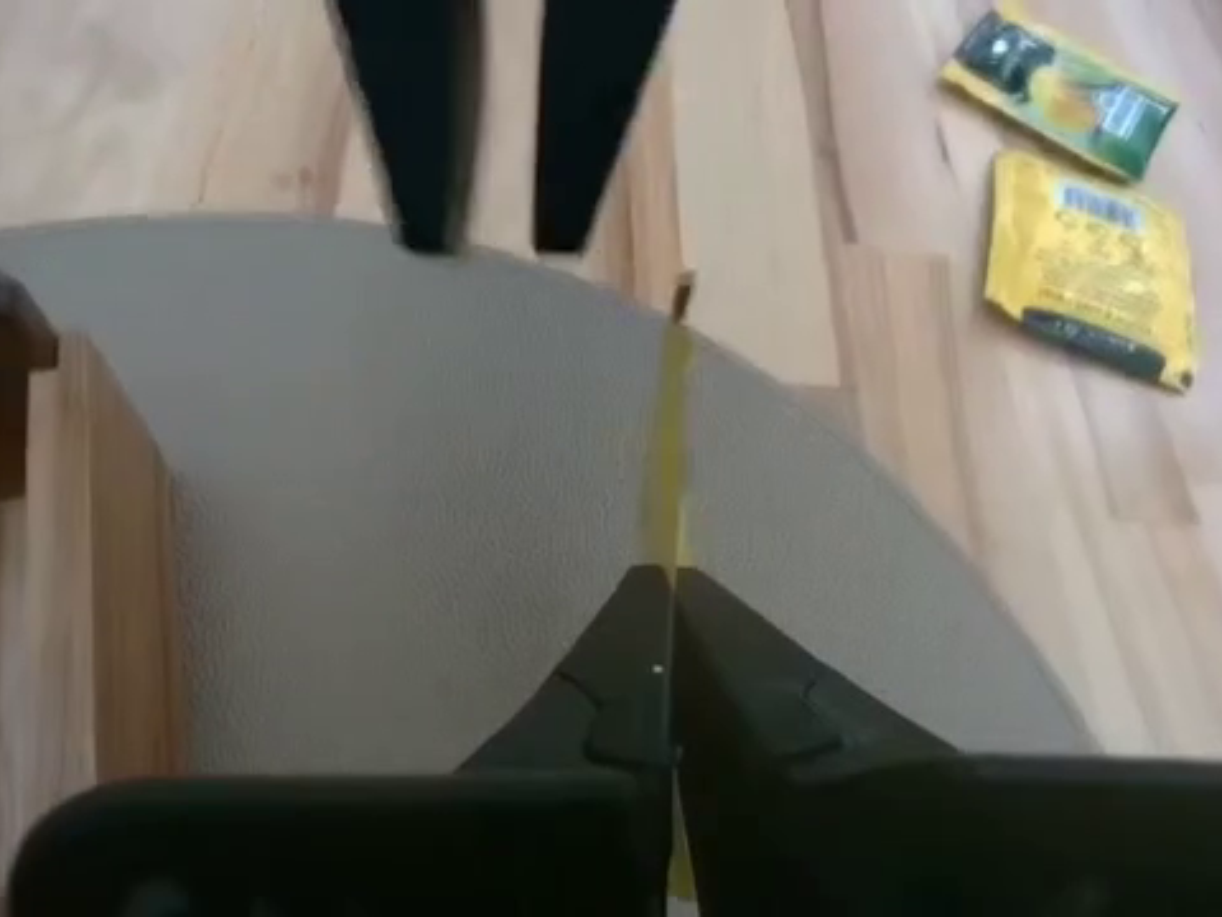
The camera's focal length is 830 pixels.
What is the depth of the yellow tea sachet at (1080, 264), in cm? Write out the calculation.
Physical span ≈ 6.4 cm
Edges: (995, 234), (1192, 304)
Span in the image = √((1192 − 995)² + (304 − 234)²) = 209 px
Depth = focal length × physical span / span in the image = 830 × 6.4 / 209 = 25.4 cm
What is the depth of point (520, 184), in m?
0.229
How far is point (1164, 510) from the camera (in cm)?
21.4
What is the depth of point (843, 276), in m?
0.233
